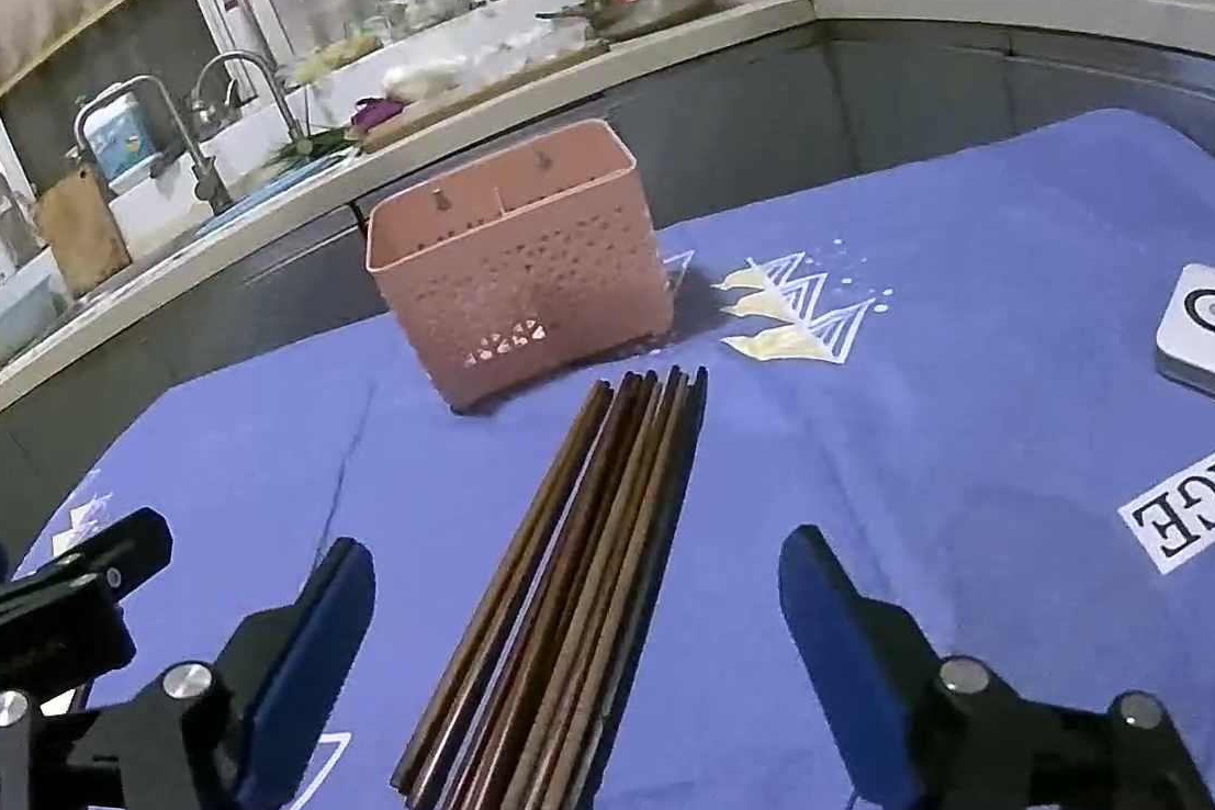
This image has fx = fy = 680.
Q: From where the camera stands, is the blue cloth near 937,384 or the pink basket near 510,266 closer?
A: The blue cloth
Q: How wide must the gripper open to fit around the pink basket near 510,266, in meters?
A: 0.156 m
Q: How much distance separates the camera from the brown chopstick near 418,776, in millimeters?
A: 217 mm
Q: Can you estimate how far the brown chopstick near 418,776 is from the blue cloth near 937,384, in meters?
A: 0.282 m
